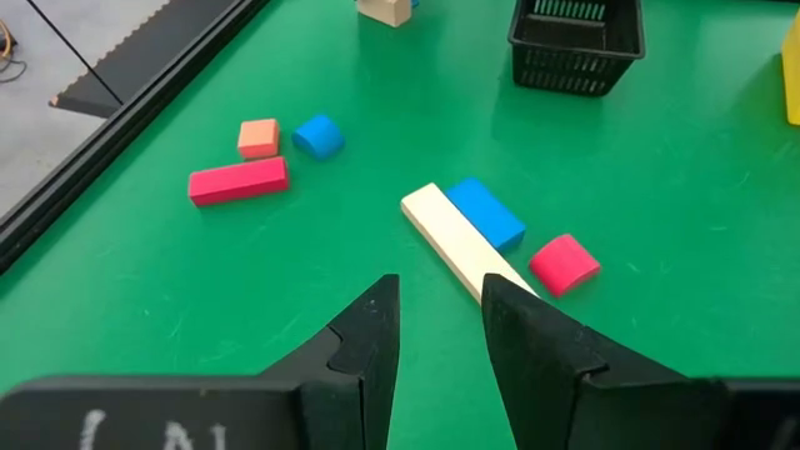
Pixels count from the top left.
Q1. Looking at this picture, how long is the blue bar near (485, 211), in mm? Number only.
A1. 61

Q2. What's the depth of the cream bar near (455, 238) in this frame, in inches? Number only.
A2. 10.9

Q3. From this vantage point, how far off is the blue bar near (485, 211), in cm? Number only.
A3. 29.1

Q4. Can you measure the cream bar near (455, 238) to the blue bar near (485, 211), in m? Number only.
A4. 0.033

